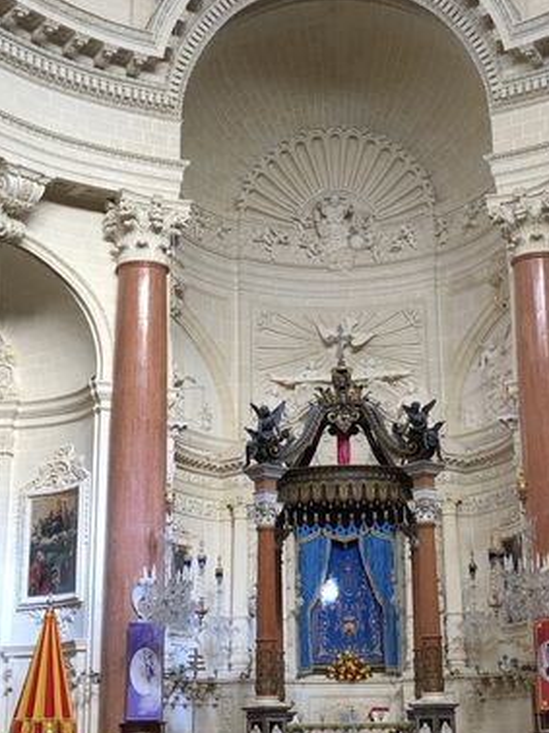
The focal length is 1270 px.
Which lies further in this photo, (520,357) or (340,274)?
(340,274)

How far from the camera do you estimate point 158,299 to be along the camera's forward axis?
2276cm

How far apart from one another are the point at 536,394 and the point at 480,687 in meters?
5.96

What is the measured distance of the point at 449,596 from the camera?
2481cm

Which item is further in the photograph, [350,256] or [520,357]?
[350,256]

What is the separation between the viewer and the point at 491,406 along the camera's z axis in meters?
25.5

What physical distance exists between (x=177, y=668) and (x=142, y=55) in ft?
36.9

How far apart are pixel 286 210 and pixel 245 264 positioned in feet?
5.41

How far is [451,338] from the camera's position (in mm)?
26757

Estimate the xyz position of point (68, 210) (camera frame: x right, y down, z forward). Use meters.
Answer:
(-3.69, -2.81, 22.96)

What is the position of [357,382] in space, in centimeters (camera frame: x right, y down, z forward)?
(162, 32, 2439)

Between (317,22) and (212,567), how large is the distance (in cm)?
1153

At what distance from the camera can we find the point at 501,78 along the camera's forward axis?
23.6m

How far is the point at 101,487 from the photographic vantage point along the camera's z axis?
2219 centimetres

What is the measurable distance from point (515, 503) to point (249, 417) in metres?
6.01

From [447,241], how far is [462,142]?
2136mm

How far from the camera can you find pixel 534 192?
22.6m

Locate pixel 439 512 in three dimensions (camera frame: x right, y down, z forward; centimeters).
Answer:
(309, 273, 2358)

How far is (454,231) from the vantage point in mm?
27058

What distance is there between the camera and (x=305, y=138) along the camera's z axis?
2838 cm

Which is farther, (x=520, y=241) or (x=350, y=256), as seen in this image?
(x=350, y=256)
